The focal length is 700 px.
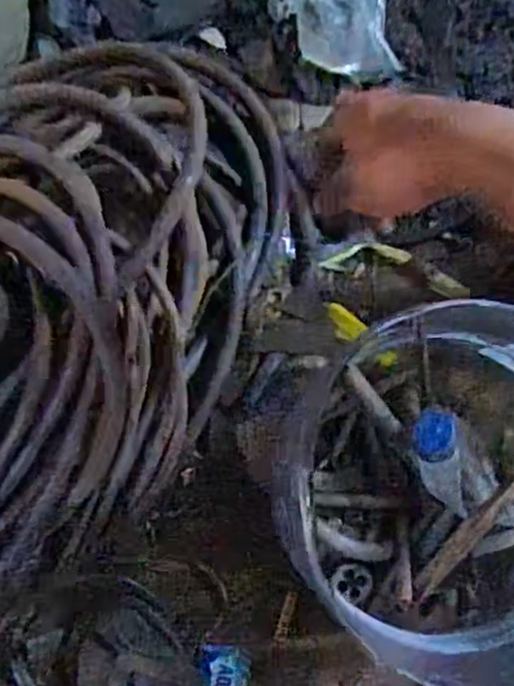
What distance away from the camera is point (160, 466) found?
63.7 centimetres

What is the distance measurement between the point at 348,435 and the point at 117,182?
29.3cm

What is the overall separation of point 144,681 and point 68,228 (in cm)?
38.5

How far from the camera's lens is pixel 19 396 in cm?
57.5

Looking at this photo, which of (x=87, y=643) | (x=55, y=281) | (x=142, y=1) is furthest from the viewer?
(x=142, y=1)

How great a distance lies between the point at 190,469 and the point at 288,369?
13.5 centimetres

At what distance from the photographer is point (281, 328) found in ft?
2.24

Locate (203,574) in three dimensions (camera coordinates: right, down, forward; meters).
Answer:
(-0.052, 0.220, 0.646)

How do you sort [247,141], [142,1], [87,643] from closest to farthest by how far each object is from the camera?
[87,643] < [247,141] < [142,1]

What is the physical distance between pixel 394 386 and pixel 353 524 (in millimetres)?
130

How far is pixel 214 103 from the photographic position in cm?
69.9

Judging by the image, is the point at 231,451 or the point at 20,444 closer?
the point at 20,444

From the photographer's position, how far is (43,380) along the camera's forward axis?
572 millimetres

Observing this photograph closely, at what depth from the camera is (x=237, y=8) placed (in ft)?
2.60

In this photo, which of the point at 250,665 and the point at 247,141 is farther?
the point at 247,141

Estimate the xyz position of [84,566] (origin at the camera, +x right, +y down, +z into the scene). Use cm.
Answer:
(-15.3, 20.0, 61.5)

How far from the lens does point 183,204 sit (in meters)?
0.59

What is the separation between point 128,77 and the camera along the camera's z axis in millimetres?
743

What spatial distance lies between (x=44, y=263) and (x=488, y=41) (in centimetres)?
54.0

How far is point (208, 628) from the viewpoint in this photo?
636mm

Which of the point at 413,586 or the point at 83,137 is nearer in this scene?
the point at 413,586

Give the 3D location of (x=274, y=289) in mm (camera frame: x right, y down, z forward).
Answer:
(18, -48, 675)

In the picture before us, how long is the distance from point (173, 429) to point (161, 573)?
0.13 meters
